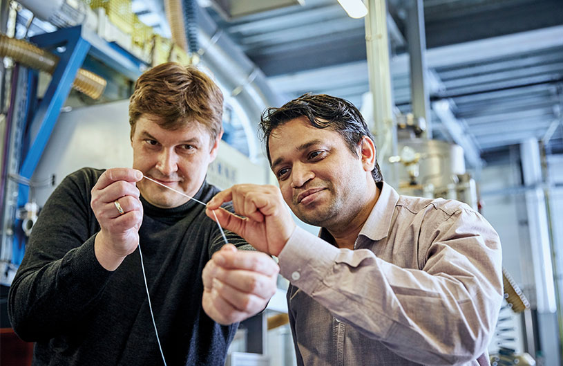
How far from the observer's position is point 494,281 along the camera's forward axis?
0.96m

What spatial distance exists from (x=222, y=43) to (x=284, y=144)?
289 cm

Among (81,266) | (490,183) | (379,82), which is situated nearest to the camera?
(81,266)

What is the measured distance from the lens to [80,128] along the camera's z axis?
93.7 inches

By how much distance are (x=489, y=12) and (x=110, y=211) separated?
4359 mm

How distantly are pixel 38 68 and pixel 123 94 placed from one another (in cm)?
51

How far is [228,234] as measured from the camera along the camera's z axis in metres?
1.30

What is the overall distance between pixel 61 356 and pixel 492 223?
7.99 m

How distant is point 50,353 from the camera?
1257mm

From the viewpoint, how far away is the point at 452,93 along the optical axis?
6.20 meters

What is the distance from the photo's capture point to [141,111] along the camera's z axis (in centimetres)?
135

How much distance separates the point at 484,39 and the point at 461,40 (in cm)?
22

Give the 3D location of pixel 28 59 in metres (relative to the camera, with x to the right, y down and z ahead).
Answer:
(-1.11, -0.54, 2.41)

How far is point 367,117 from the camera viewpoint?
3883 mm

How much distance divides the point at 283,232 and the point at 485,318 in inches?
14.0

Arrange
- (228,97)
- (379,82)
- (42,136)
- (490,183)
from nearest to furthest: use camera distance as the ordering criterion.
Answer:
(42,136) < (379,82) < (228,97) < (490,183)

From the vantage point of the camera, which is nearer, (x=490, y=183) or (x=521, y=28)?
(x=521, y=28)

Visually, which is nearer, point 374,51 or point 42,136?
point 42,136

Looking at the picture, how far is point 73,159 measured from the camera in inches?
93.0

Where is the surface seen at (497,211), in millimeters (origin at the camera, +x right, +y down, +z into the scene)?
(3219, 422, 8219)

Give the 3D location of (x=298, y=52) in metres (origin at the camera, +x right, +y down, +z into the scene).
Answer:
(0.15, -1.21, 5.11)

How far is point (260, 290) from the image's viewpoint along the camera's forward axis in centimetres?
76
